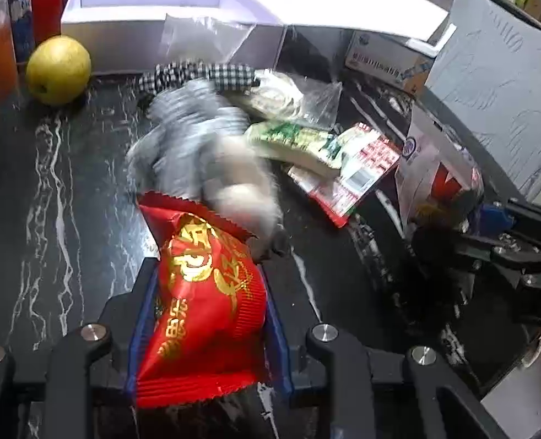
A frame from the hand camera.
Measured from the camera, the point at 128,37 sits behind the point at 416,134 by 3 inches.
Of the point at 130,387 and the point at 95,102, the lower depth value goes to the point at 130,387.
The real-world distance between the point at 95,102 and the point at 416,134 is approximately 9 inches.
